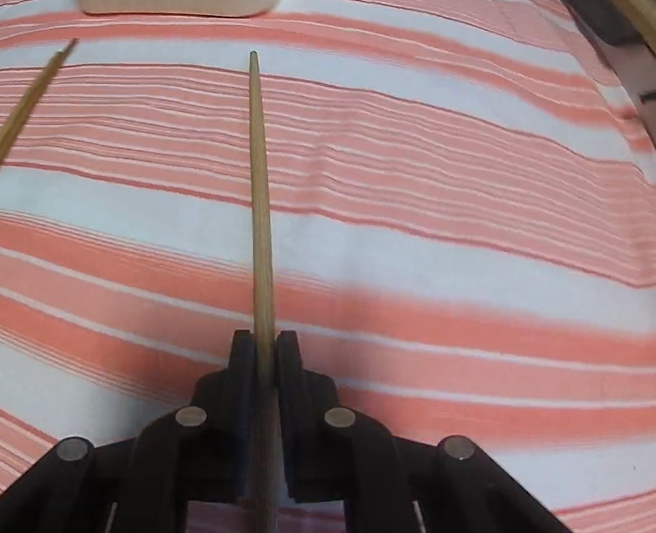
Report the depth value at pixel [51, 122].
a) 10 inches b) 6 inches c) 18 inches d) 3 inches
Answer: b
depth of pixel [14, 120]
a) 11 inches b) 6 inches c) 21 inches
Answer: b
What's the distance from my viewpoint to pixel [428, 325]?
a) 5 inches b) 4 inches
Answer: a
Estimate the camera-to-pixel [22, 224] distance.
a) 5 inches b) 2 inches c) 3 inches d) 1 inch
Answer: a
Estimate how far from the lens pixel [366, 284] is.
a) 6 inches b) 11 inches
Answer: a
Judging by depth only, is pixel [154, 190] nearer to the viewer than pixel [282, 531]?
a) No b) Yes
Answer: a
